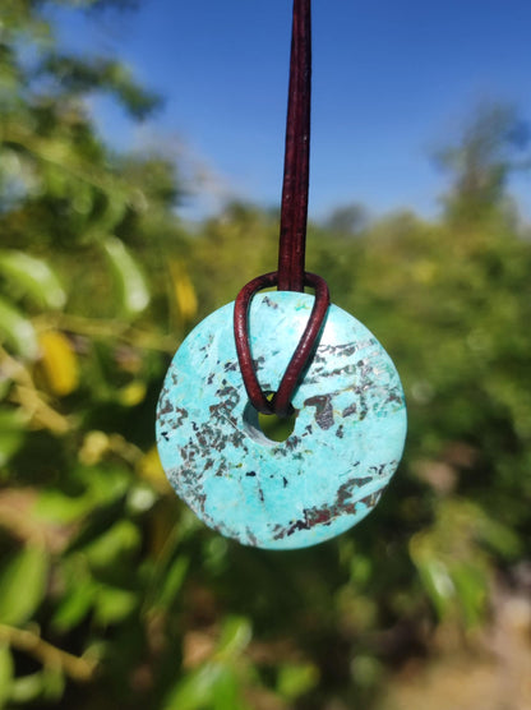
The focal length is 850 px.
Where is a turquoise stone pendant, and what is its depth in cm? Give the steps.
Pixel: (318, 439)
Endpoints: (162, 460), (402, 393)
Size in the image = √((402 - 162)² + (460 - 393)²) = 249 px
Actual size ≈ 4.0 cm
Depth = focal length · actual size / size in the image = 850 · 4.0 / 249 = 13.7 cm
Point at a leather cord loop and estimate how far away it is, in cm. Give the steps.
Pixel: (299, 353)
Endpoints: (264, 413), (306, 272)
Size in the image = √((306 - 264)² + (413 - 272)²) = 147 px
Actual size ≈ 2.3 cm
Depth = focal length · actual size / size in the image = 850 · 2.3 / 147 = 13.3 cm
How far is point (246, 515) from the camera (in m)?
0.136
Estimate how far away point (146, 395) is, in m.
0.194
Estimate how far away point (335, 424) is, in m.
0.133
